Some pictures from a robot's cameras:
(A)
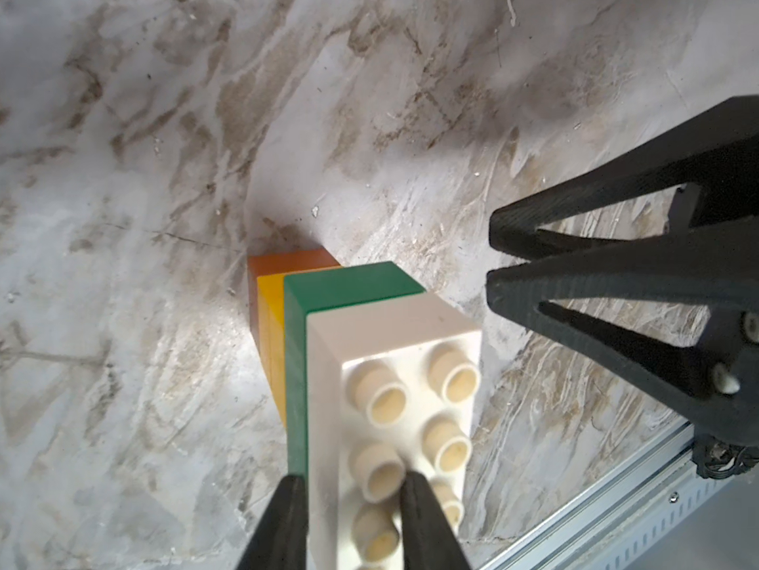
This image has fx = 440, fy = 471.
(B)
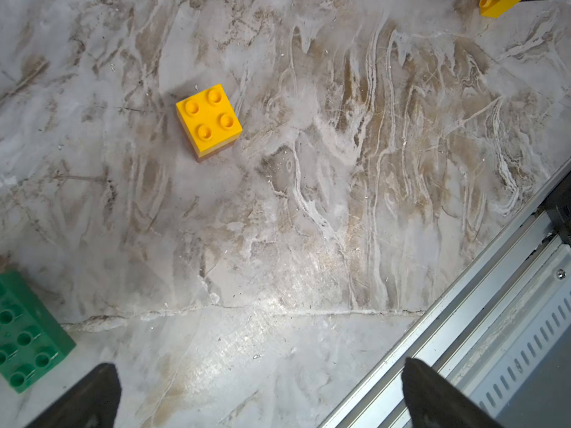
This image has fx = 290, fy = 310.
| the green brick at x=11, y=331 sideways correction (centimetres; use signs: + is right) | -15.1 |
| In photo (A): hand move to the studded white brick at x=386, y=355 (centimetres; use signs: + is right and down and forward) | 0.6, -3.2, 0.4 |
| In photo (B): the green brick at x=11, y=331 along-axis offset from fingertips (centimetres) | 6.3 |
